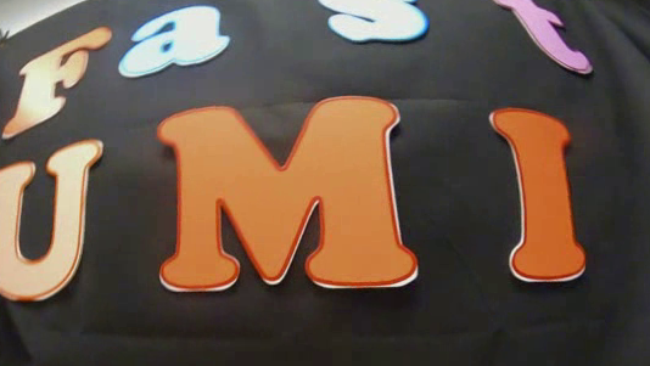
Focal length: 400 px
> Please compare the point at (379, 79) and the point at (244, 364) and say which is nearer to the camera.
the point at (244, 364)
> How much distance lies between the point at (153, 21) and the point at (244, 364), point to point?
808 millimeters
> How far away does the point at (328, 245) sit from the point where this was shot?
526 millimeters
